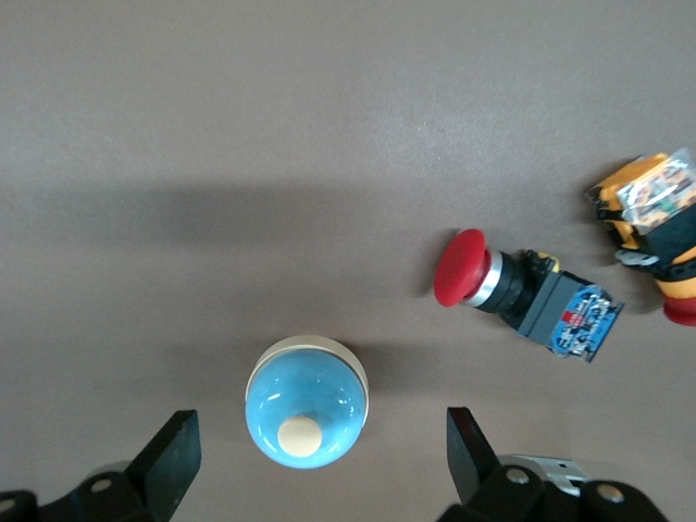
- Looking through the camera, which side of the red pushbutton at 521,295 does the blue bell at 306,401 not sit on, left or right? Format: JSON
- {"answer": "right"}
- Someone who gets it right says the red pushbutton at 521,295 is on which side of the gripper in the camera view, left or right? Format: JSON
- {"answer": "right"}
